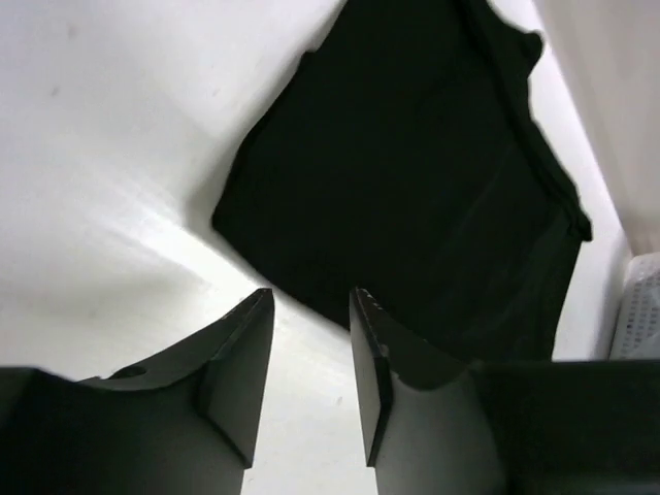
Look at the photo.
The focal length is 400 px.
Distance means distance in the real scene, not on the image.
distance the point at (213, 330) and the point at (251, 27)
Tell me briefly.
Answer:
About 16.5 cm, straight-line.
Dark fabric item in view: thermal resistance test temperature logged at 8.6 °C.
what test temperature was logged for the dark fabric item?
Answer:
The logged test temperature was 8.6 °C.
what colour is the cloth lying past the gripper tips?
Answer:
black
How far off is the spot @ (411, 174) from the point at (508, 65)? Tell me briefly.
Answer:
Roughly 15.0 cm.
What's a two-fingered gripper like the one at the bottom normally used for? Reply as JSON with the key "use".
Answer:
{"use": "grasping and holding objects"}
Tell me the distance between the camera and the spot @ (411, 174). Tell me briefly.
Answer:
It's roughly 28.1 cm from the lens.
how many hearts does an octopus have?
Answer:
An octopus has three hearts.
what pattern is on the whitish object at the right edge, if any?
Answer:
a grid of small holes or dots
